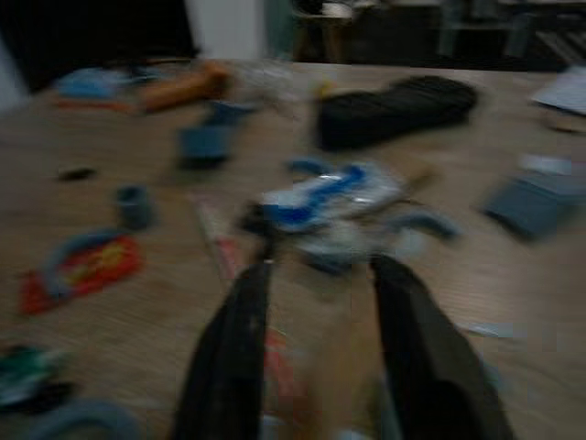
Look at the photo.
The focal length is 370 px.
**The spot at <299, 203> is it farther from camera than the spot at <138, 313>? Write 1 for yes and 0 for no.**
1

**How far does the spot at <437, 341> lie from the point of view of this shot, in centimetres?**
around 7 centimeters

**Can you tell me which is farther away, the spot at <447, 269> or the spot at <544, 412>?**
the spot at <447, 269>

**Tell me the distance from the viewpoint to the spot at <524, 198>. Answer in centimetres.**
around 28 centimeters

**So how far is the spot at <179, 324> from the spot at <544, 412>, in centimetres?**
around 20 centimeters

**Give an estimate of the distance between the spot at <524, 198> and the spot at <138, 313>. Answer in centimetres.**
around 29 centimeters

**How far would I have to move to get from the spot at <447, 269> to the spot at <299, 203> in a straight line, in centimetres?**
around 12 centimeters

